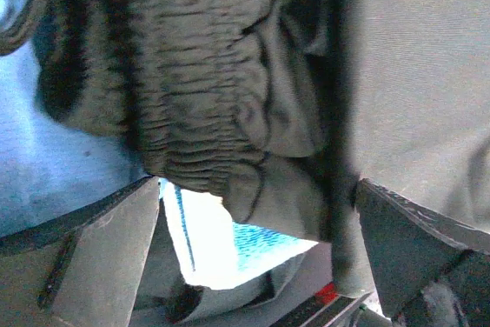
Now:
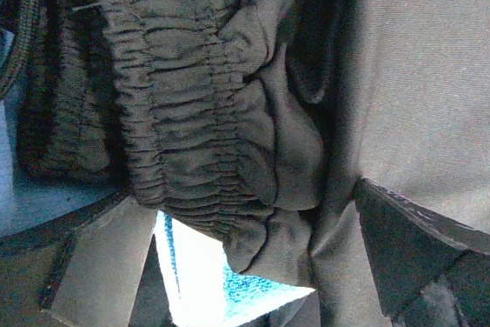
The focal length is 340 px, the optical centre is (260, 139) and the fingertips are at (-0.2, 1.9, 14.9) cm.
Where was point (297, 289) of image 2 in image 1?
[302, 242]
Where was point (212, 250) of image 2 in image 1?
[220, 212]
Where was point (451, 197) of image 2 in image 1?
[436, 150]
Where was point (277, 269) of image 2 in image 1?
[279, 214]
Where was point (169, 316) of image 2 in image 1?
[182, 277]
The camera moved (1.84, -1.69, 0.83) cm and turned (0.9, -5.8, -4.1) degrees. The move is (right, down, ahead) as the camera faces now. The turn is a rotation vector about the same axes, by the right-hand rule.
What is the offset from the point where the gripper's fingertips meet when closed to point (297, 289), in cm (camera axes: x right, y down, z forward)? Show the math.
In image 1: (302, 242)
Lens distortion: small
Without the rotation = (302, 242) rotated by (-0.9, 5.8, 4.1) degrees = (330, 254)
Parallax in y = 254 - 289 = -35 px
Pixels from centre = 254 - 139 = 115 px
Depth = (focal length * move down - pixels from centre * move ahead) / parallax = (340 * (-1.69) - 115 * 0.83) / (-35) = (-574.6 - 95.45) / (-35) = -670.05 / (-35) = 19.1 cm
Right of the camera = (x - centre x) * depth / focal length = (297 - 260) * 19.1 / 340 = 2.1 cm
Down from the camera = (y - centre y) * depth / focal length = (289 - 139) * 19.1 / 340 = 8.4 cm
Offset = (right, down, depth) - fingertips = (2.1, 8.4, 19.1) - (-0.2, 1.9, 14.9) = (2.3, 6.5, 4.2) cm
Would closing now pinch that exact spot? no
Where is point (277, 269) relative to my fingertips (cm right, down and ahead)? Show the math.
In image 1: (279, 214)
Lens distortion: small
Without the rotation = (279, 214) rotated by (-0.9, 5.8, 4.1) degrees = (308, 223)
Parallax in y = 223 - 269 = -46 px
Pixels from centre = 223 - 139 = 84 px
Depth = (focal length * move down - pixels from centre * move ahead) / parallax = (340 * (-1.69) - 84 * 0.83) / (-46) = (-574.6 - 69.72) / (-46) = -644.32 / (-46) = 14.0 cm
Right of the camera = (x - centre x) * depth / focal length = (277 - 260) * 14.0 / 340 = 0.7 cm
Down from the camera = (y - centre y) * depth / focal length = (269 - 139) * 14.0 / 340 = 5.4 cm
Offset = (right, down, depth) - fingertips = (0.7, 5.4, 14.0) - (-0.2, 1.9, 14.9) = (0.9, 3.5, -0.9) cm
Would closing now pinch that exact spot? maybe
